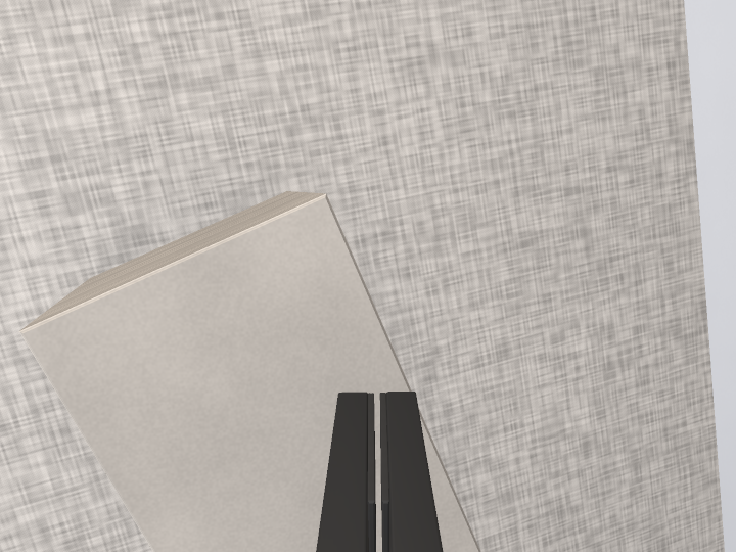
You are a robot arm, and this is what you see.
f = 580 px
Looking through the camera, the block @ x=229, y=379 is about 114 mm away.
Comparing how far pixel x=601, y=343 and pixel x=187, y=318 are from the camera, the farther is pixel x=601, y=343.
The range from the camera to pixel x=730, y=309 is 229 mm.
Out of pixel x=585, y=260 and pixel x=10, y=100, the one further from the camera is pixel x=585, y=260.
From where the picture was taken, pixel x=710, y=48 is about 209 mm away.
